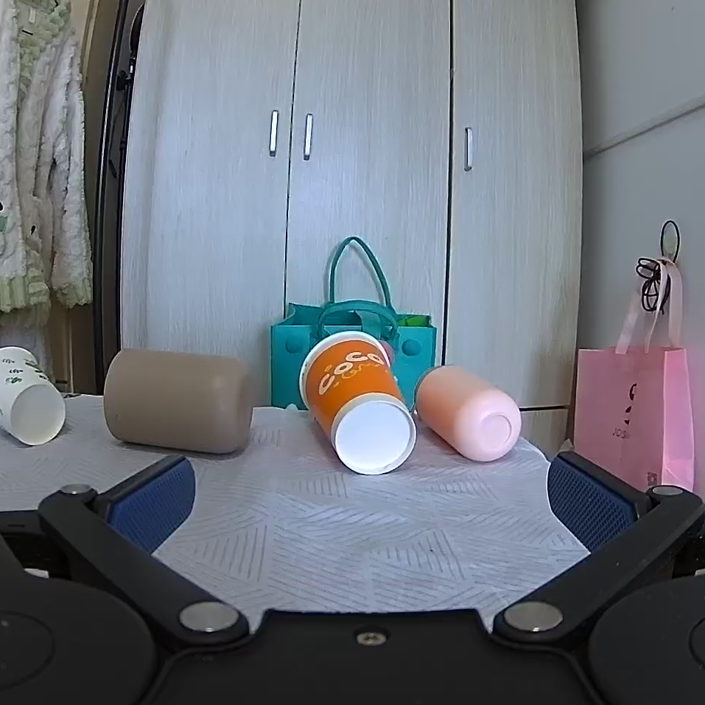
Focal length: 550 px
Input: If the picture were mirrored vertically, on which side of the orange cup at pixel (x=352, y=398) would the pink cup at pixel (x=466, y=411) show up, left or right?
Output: right
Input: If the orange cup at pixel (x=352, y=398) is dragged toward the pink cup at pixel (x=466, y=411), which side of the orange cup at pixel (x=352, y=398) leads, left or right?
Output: right
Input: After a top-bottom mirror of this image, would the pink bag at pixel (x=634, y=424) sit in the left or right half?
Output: right
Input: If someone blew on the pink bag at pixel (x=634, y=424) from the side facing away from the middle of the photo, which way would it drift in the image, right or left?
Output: left
